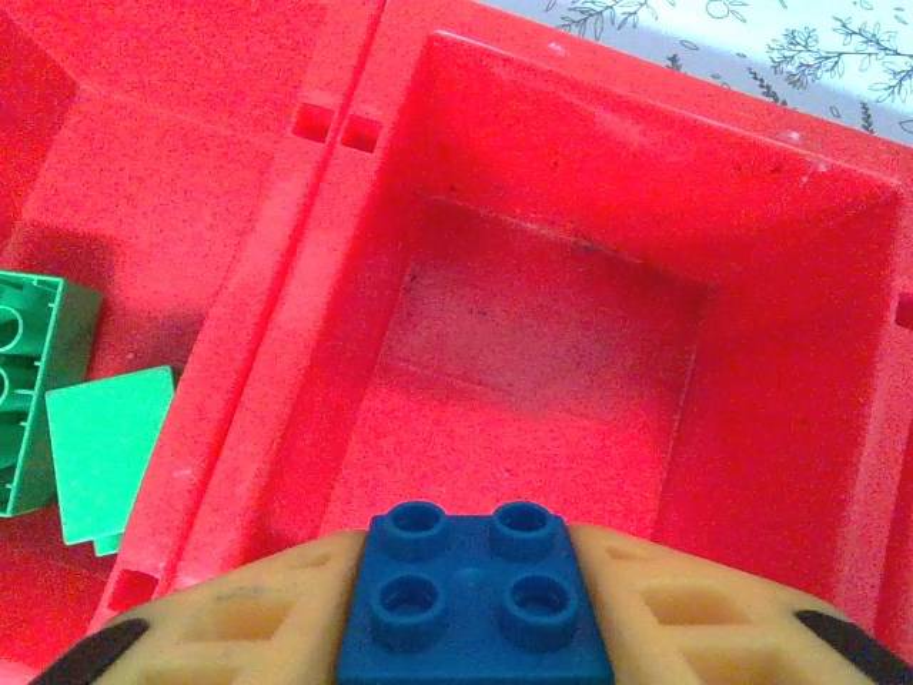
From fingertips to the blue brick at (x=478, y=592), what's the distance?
approximately 0.019 m

